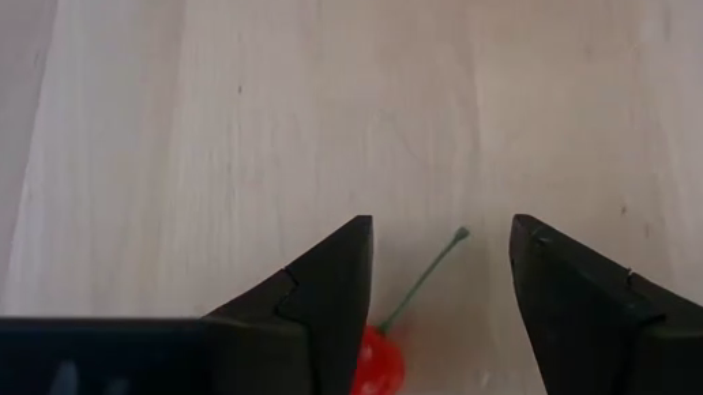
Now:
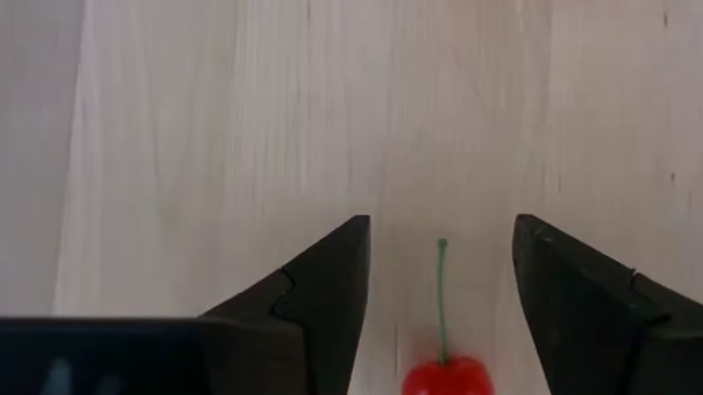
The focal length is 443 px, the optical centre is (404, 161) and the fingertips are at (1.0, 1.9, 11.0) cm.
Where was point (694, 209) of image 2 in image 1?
[653, 237]
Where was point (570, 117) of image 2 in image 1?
[505, 163]
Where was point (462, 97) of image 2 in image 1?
[392, 154]
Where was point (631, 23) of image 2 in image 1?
[554, 65]
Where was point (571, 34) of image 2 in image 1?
[496, 84]
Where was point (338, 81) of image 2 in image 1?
[267, 150]
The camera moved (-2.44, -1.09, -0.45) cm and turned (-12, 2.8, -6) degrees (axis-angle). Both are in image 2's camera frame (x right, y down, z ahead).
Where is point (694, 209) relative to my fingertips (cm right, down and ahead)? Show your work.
Same point in image 1: (653, 237)
Lens distortion: small
With the camera's turn undone = (653, 237) rotated by (12, -2.8, 6) degrees = (617, 166)
Parallax in x = 617 - 694 = -77 px
Pixels from centre = 617 - 404 = 213 px
Depth = (focal length * move right - pixels from centre * move ahead) / parallax = (443 * (-2.44) - 213 * (-0.45)) / (-77) = (-1080.92 - (-95.85)) / (-77) = -985.07 / (-77) = 12.8 cm
Right of the camera = (x - centre x) * depth / focal length = (694 - 404) * 12.8 / 443 = 8.4 cm
Down from the camera = (y - centre y) * depth / focal length = (209 - 161) * 12.8 / 443 = 1.4 cm
Offset = (right, down, depth) - fingertips = (8.4, 1.4, 12.8) - (1.0, 1.9, 11.0) = (7.4, -0.5, 1.8) cm
Between the fingers? no
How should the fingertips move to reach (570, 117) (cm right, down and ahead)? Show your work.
Same point in image 1: (505, 163)
Lens distortion: small
With the camera's turn undone = (505, 163) rotated by (12, -2.8, 6) degrees = (488, 79)
Parallax in x = 488 - 570 = -82 px
Pixels from centre = 488 - 404 = 84 px
Depth = (focal length * move right - pixels from centre * move ahead) / parallax = (443 * (-2.44) - 84 * (-0.45)) / (-82) = (-1080.92 - (-37.8)) / (-82) = -1043.12 / (-82) = 12.7 cm
Right of the camera = (x - centre x) * depth / focal length = (570 - 404) * 12.7 / 443 = 4.8 cm
Down from the camera = (y - centre y) * depth / focal length = (117 - 161) * 12.7 / 443 = -1.3 cm
Offset = (right, down, depth) - fingertips = (4.8, -1.3, 12.7) - (1.0, 1.9, 11.0) = (3.8, -3.2, 1.7) cm
Between the fingers? no
